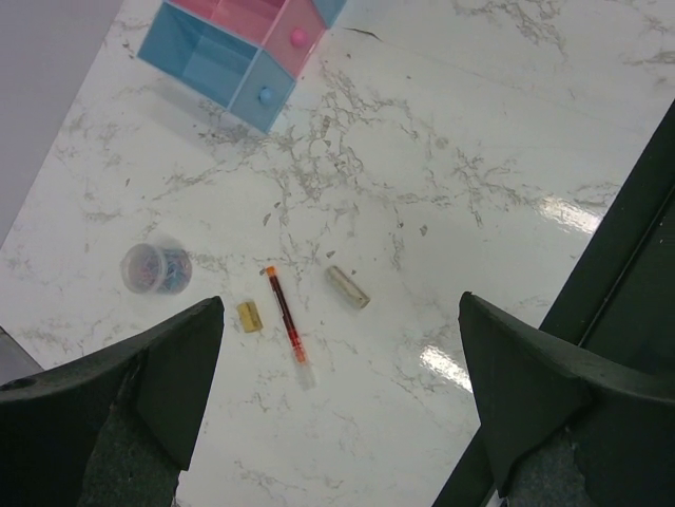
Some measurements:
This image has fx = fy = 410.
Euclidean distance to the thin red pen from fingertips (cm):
31
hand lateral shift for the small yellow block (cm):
left by 10
